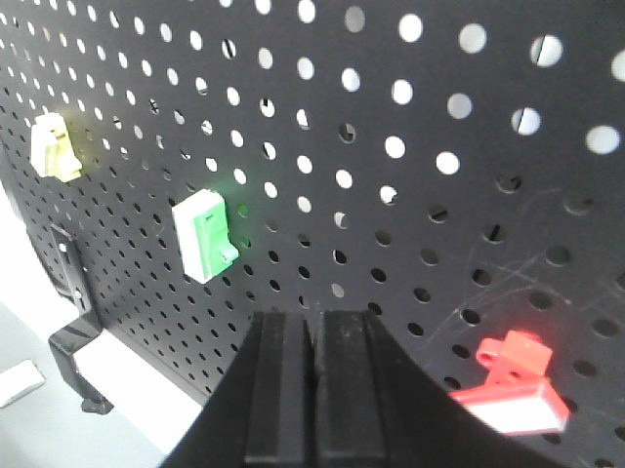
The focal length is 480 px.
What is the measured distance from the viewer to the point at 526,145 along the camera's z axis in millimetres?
129

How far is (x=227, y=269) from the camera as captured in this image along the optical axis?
237 mm

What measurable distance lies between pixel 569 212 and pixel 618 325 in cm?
3.6

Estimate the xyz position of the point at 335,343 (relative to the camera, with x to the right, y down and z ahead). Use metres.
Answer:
(0.005, 0.024, 0.092)

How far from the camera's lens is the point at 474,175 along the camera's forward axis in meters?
0.14

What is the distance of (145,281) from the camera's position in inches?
11.97

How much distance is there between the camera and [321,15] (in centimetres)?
14.6

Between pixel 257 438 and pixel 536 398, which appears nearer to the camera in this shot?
pixel 257 438

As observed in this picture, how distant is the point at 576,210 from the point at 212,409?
0.348 ft

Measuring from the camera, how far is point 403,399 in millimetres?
75

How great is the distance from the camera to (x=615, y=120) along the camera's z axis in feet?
0.38

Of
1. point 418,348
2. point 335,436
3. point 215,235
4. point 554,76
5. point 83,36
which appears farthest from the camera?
point 83,36

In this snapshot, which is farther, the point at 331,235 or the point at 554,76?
the point at 331,235

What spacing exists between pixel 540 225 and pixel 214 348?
0.671ft

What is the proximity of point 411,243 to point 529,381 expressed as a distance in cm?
5.5

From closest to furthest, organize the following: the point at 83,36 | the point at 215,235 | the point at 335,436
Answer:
the point at 335,436 → the point at 215,235 → the point at 83,36

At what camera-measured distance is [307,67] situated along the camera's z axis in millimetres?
158

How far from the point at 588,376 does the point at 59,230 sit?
1.133ft

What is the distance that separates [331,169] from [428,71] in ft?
0.16

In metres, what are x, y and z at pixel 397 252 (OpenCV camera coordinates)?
(0.030, 0.012, 0.168)

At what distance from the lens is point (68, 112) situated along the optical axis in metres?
0.27

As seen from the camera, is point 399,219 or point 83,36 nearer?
point 399,219

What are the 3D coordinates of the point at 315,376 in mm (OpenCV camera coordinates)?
(1, 29, 88)
